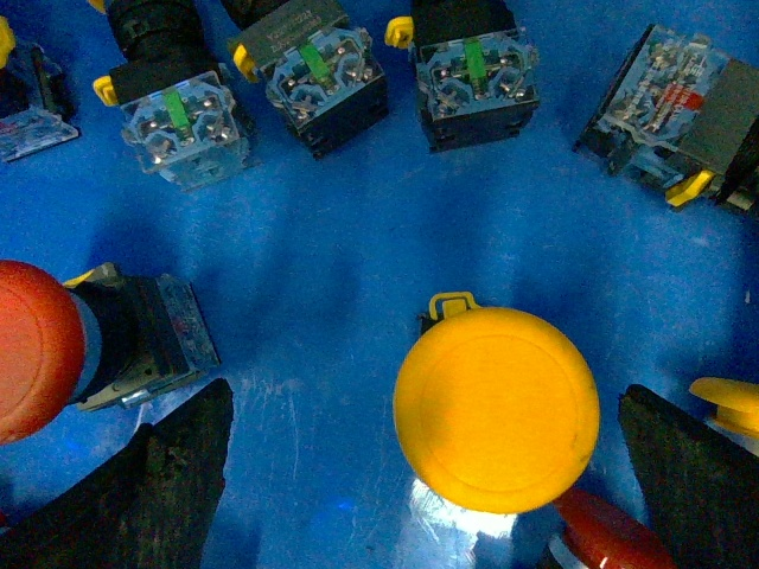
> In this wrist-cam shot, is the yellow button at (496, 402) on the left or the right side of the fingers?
Right
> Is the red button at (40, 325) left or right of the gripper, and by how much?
3 inches to the left
